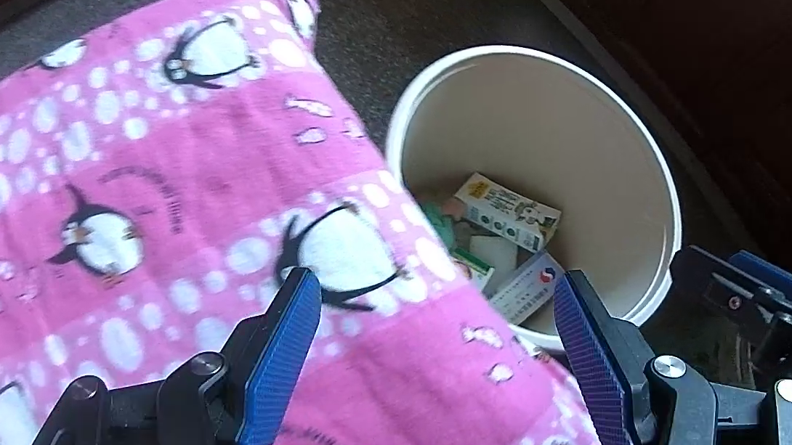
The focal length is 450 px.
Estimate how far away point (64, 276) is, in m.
0.150
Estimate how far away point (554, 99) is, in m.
0.437
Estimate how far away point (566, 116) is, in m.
0.449
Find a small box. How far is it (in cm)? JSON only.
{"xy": [493, 205], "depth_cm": 52.1}
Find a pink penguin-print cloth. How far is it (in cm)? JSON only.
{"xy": [121, 202], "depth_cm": 17.5}
